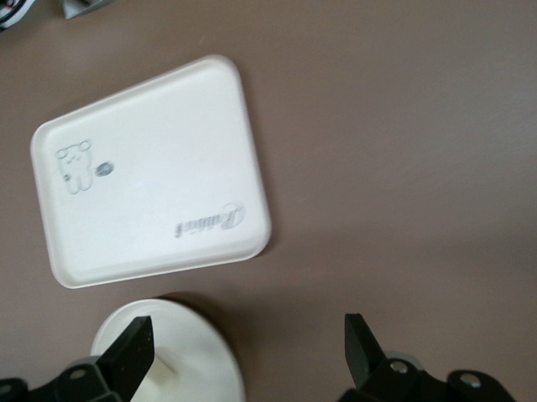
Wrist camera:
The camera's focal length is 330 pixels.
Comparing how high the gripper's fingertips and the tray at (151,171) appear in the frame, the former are lower.
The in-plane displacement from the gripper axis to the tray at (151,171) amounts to 0.124 metres to the left and 0.071 metres up.
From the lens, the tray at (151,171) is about 0.374 metres away.
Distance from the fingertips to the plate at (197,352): 0.228 metres.
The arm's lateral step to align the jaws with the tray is 0.124 metres to the left.
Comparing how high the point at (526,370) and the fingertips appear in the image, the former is lower.
